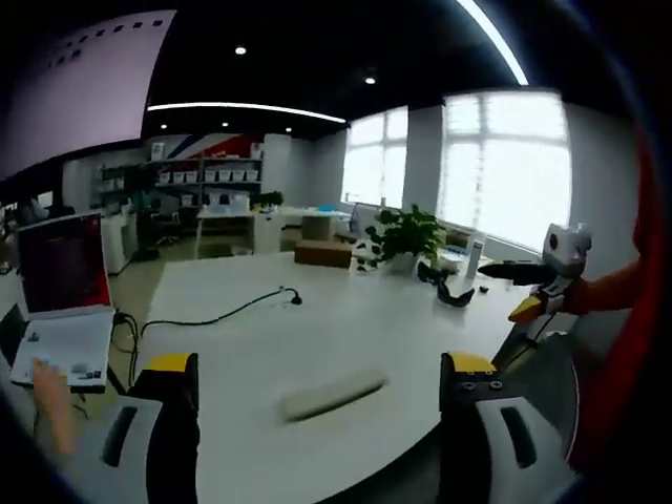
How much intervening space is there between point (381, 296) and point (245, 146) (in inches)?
233.18

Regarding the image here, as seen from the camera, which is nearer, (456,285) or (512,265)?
(512,265)

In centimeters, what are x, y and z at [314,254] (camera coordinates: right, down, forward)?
(-7.2, 0.2, 116.5)

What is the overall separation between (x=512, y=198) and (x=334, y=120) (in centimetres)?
386.7

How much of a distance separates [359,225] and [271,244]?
1.45 metres

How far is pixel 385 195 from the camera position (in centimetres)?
365.1

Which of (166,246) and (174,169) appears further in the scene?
(174,169)

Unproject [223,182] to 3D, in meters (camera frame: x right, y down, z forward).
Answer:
(-2.676, -1.836, 5.009)

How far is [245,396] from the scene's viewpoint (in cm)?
36.5

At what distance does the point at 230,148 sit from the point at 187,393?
6.39 meters

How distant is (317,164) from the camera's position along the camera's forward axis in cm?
569.9

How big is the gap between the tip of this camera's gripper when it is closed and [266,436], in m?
0.33

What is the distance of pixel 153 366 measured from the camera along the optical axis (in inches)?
2.86

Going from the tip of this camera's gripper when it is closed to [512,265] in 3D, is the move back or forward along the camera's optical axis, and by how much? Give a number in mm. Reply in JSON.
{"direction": "forward", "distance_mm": 139}

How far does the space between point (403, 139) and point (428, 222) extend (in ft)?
8.93

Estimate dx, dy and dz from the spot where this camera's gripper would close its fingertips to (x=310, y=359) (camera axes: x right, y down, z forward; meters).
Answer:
(-0.042, 0.209, 0.380)

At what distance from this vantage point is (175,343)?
0.46 metres

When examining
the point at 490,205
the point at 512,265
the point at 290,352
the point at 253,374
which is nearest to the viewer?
the point at 512,265

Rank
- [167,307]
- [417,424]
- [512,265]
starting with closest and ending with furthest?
1. [512,265]
2. [417,424]
3. [167,307]

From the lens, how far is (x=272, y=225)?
10.322ft

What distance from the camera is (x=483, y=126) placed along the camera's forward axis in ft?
6.05

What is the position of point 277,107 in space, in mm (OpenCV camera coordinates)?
(-999, -2903, 3631)

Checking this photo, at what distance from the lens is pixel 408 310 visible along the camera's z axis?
0.77m

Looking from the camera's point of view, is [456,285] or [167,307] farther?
[456,285]

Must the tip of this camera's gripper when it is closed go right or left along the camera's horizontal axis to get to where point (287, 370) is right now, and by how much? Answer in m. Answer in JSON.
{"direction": "left", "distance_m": 0.092}

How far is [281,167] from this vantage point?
18.771 ft

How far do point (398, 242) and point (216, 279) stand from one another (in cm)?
90.3
